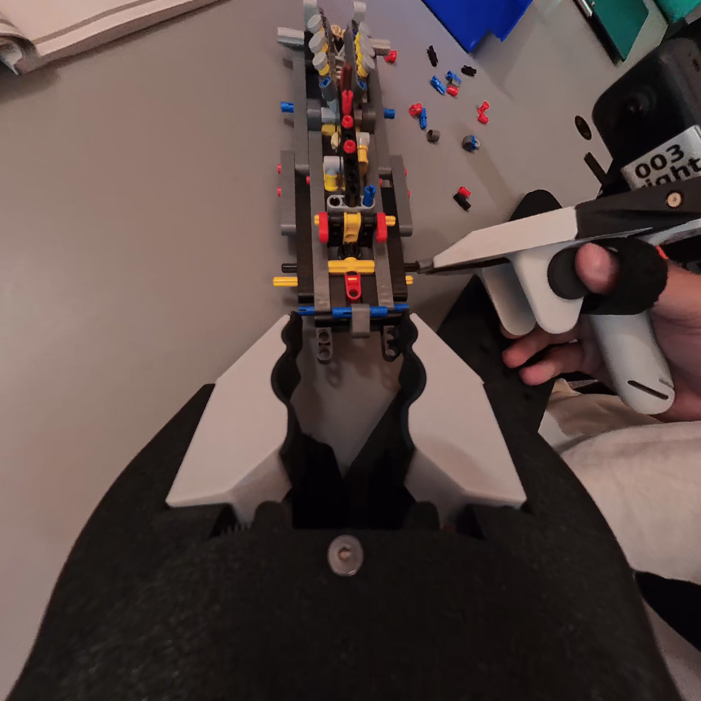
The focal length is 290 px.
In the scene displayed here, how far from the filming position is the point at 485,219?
25.7cm

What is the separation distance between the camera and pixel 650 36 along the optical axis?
632mm

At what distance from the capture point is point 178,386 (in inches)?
5.30

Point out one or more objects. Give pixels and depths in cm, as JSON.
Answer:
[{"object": "long lego chassis", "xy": [347, 197], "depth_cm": 14.0}, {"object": "yellow axle", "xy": [284, 281], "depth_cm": 14.6}]

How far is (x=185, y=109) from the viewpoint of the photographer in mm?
162

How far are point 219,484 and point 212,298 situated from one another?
10.9 cm

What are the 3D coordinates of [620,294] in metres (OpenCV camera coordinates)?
(0.127, -0.027, 0.139)

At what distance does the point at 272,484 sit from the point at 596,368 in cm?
22.3

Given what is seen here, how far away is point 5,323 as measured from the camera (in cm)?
11.4

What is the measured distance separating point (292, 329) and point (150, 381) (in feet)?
0.22

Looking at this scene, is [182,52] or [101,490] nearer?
[101,490]

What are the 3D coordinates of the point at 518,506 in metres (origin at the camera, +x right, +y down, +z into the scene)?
(0.035, 0.033, 0.061)

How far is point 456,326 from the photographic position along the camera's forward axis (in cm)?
19.8

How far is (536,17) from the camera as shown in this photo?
0.39 meters

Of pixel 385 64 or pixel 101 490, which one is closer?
pixel 101 490

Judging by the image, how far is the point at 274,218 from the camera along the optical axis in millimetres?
172

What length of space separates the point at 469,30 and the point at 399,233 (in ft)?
0.95

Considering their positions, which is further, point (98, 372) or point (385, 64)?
point (385, 64)
